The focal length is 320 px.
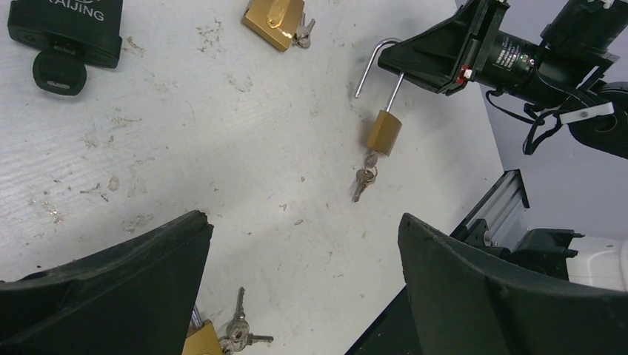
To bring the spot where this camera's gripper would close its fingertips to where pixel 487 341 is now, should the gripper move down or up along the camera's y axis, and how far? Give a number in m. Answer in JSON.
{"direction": "down", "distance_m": 0.019}

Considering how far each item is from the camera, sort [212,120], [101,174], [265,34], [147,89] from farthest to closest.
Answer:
[265,34], [212,120], [147,89], [101,174]

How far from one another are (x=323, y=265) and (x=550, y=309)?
299 millimetres

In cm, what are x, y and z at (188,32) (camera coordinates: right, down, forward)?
(-10.6, -12.8, 27.3)

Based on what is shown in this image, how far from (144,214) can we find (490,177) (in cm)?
60.2

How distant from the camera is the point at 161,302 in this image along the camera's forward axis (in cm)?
10.3

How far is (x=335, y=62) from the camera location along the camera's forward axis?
380mm

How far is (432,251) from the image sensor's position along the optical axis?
0.103 meters

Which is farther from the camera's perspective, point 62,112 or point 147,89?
point 147,89

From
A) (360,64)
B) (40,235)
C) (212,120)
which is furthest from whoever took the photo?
(360,64)

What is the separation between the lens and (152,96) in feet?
0.823

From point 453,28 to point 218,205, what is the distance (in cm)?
30.3

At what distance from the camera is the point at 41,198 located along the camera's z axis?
203 millimetres

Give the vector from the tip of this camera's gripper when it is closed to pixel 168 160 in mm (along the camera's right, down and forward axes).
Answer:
(-109, -34, 104)

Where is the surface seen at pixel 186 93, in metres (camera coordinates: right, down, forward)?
(-0.105, -0.074, 0.268)

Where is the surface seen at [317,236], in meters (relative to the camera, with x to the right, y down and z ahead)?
(0.005, 0.058, 0.339)

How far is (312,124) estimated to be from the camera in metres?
0.350

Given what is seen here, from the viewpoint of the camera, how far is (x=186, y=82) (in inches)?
10.57

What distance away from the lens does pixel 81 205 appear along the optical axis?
21.6 cm

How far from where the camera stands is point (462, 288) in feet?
0.271

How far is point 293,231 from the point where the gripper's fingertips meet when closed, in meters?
0.176

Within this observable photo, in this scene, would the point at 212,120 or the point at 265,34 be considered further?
the point at 265,34

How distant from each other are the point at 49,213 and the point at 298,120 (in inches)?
8.71

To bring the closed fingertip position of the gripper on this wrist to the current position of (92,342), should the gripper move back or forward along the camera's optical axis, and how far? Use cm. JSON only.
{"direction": "back", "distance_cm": 7.7}

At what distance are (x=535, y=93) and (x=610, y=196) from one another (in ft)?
1.374

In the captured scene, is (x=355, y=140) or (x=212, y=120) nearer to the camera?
(x=212, y=120)

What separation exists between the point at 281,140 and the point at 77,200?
0.176m
